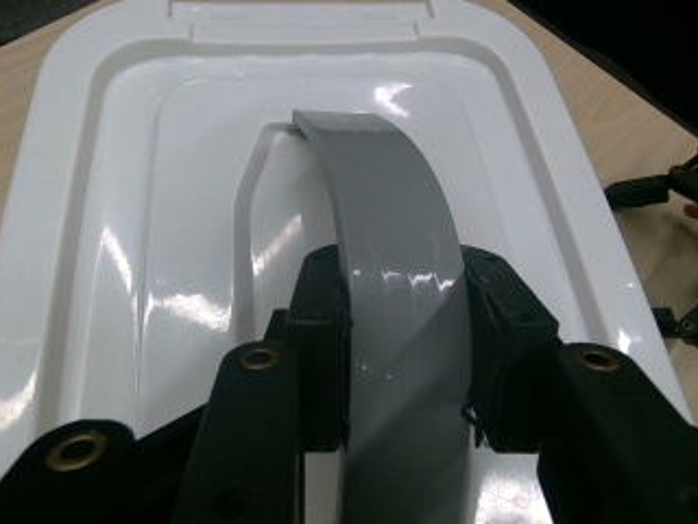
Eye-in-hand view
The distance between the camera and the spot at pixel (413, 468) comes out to 0.082 m.
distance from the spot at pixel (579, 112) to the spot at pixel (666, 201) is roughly 0.108 m
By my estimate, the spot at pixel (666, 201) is 0.327 m from the camera.
